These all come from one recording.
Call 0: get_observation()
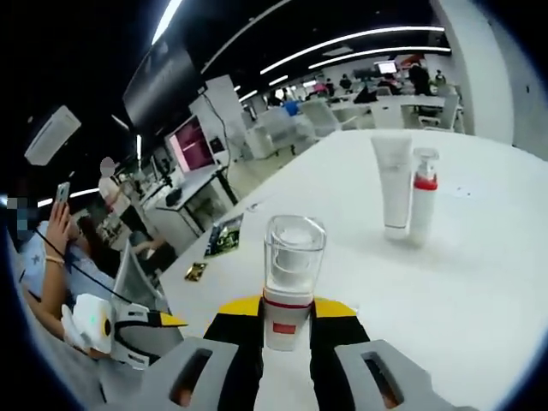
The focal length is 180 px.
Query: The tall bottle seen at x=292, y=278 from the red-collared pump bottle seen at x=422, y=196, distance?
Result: 228 millimetres.
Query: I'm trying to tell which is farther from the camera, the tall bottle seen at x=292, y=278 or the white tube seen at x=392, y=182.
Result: The white tube.
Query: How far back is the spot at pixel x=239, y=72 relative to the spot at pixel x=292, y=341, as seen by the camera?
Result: 3670 millimetres.
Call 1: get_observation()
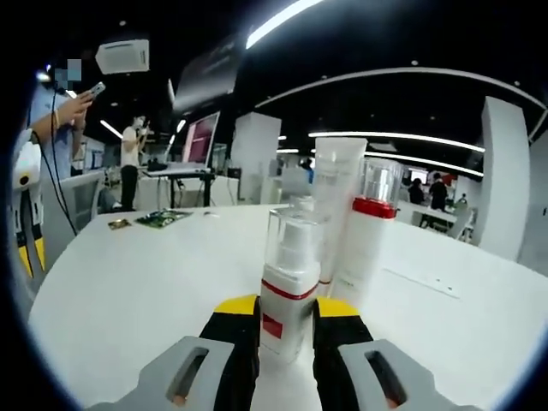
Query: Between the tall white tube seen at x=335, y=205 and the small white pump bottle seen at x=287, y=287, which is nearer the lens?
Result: The small white pump bottle.
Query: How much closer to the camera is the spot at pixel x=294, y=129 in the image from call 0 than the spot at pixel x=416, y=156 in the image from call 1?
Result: 1440 millimetres.
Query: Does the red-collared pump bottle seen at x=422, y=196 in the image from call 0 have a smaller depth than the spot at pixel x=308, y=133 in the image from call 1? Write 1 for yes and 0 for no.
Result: 1
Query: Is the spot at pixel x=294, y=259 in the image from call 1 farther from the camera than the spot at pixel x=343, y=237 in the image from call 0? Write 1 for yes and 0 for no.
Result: 0
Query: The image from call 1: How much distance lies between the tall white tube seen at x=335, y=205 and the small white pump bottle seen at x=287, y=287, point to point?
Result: 106 millimetres.
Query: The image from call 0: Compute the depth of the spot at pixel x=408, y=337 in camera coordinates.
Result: 155 millimetres.
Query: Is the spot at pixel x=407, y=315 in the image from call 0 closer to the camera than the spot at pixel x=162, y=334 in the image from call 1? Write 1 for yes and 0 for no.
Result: 0
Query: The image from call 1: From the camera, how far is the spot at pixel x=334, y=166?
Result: 169 millimetres.
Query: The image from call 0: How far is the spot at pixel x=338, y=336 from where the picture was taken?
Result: 64 millimetres.
